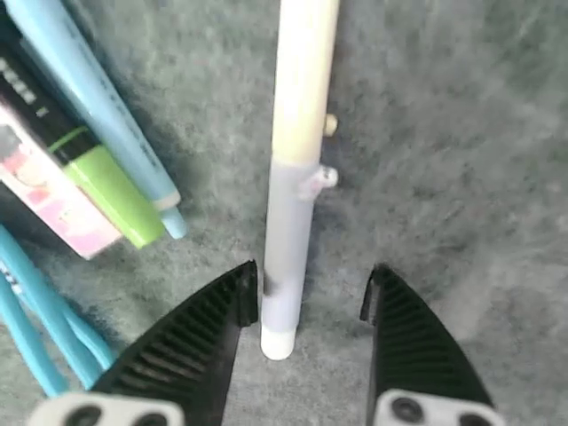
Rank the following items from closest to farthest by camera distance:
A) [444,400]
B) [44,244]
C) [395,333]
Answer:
[444,400] → [395,333] → [44,244]

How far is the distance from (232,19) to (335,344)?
0.343 ft

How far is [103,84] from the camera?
0.299 ft

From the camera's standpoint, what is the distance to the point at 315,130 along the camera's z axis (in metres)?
0.095

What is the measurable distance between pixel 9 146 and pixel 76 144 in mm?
16

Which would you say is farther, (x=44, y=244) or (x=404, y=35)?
(x=44, y=244)

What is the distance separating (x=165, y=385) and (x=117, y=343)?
70mm

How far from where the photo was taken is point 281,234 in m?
0.109

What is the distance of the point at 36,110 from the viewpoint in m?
0.087

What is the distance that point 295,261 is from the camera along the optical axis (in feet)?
0.371

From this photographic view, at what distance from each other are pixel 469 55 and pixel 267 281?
79 mm

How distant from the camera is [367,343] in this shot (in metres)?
0.137

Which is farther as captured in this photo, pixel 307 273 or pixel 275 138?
pixel 307 273

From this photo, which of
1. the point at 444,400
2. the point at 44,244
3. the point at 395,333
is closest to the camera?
the point at 444,400

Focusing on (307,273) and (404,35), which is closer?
(404,35)

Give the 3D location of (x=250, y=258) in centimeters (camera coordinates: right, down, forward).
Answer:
(-1.3, 1.4, 12.2)

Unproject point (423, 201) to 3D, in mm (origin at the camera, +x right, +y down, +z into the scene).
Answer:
(36, -3, 111)

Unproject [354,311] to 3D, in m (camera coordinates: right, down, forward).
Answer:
(0.020, 0.032, 0.131)

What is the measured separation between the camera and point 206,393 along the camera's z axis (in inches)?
3.23

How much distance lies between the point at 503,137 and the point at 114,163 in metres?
0.095

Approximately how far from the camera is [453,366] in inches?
3.40

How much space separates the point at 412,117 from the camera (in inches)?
3.93

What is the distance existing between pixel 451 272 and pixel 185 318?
7.8 centimetres
